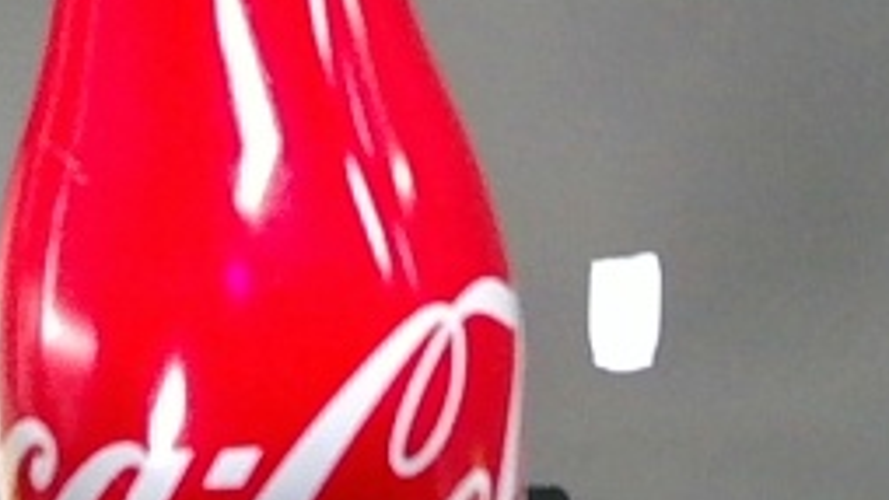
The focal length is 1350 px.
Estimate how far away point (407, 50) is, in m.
0.111
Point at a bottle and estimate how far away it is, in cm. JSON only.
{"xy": [250, 295], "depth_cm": 10.2}
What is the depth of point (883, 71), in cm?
35.1
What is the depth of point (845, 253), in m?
0.356
